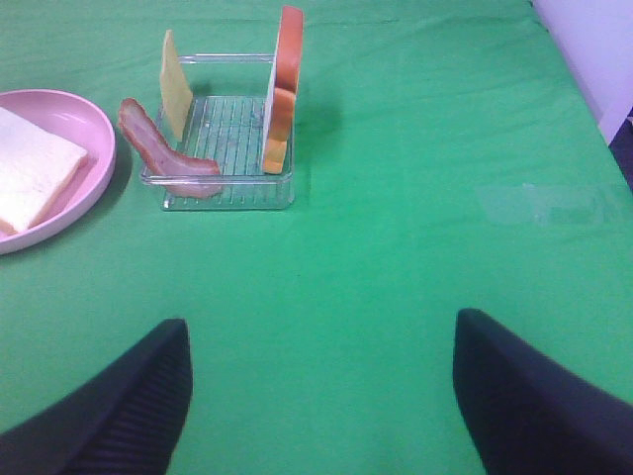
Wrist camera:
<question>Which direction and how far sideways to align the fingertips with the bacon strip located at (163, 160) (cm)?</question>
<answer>left by 13.1 cm</answer>
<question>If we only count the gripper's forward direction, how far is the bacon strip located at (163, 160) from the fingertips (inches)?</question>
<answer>about 13.3 in</answer>
